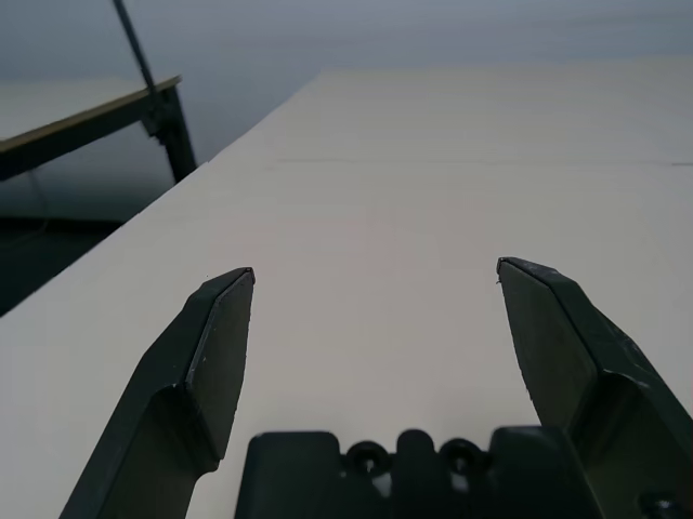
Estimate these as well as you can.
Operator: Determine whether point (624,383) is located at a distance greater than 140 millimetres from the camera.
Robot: no
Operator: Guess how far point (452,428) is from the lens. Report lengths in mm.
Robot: Roughly 187 millimetres from the viewpoint.
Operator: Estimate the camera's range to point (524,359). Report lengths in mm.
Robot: About 107 millimetres from the camera.
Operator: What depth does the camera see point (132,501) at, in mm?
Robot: 64 millimetres or so.
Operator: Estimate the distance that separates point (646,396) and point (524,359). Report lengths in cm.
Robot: Approximately 4.0 centimetres.
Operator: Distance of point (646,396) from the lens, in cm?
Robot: About 6.8 centimetres.
